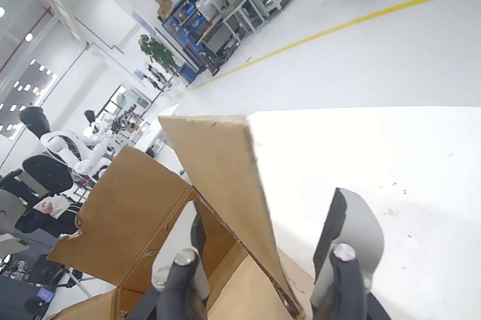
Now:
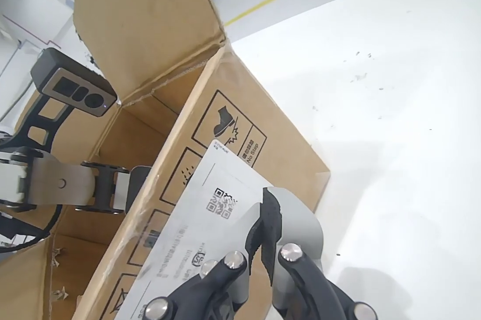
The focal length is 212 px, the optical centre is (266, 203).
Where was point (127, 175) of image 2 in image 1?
hidden
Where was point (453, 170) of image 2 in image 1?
out of view
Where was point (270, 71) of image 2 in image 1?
[312, 163]
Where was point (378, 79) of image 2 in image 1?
[408, 223]
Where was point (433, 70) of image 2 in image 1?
[459, 238]
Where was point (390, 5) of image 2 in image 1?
[434, 138]
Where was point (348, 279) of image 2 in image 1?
out of view
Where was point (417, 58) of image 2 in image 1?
[447, 215]
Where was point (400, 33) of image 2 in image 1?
[437, 177]
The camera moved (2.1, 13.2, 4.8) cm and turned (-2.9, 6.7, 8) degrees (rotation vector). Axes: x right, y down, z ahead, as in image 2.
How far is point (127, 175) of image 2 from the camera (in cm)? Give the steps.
Same point in image 1: hidden, so can't triangulate
Depth by eye: about 21.6 cm
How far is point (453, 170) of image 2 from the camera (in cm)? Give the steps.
Same point in image 1: out of view, so can't triangulate
Depth by eye: about 15.5 cm
